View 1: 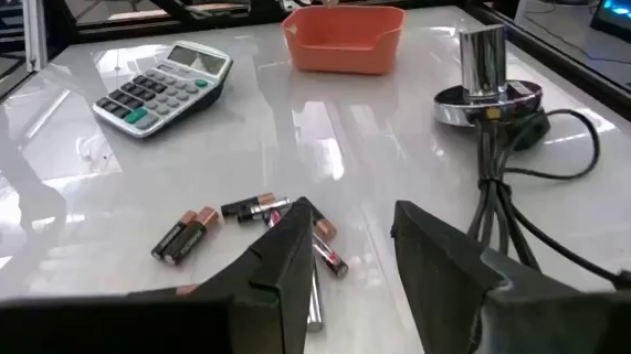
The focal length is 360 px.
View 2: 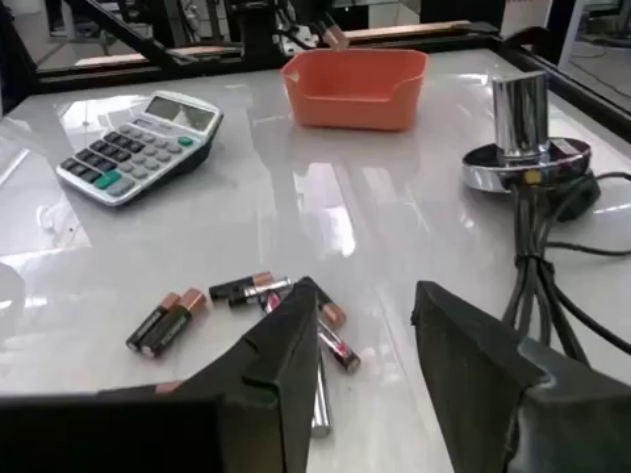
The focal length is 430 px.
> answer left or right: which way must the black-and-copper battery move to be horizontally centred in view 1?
Right.
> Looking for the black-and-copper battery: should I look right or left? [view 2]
Left.
